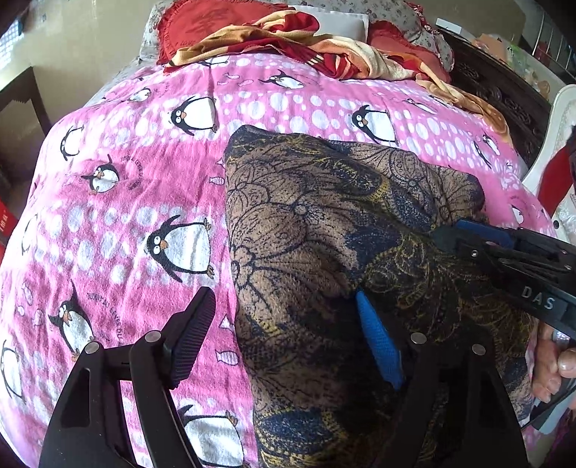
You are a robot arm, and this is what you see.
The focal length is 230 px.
Tell me how far into the scene the pink penguin blanket at column 113, row 216 sits, measured from the camera. Say it as you would aloud.
=> fifteen centimetres
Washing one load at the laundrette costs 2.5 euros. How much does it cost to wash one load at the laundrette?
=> Washing one load costs 2.5 euros.
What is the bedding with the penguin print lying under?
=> It is under a crumpled dark patterned cloth.
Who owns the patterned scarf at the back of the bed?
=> Can't tell from the photo.
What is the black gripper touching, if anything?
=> The dark patterned cloth.
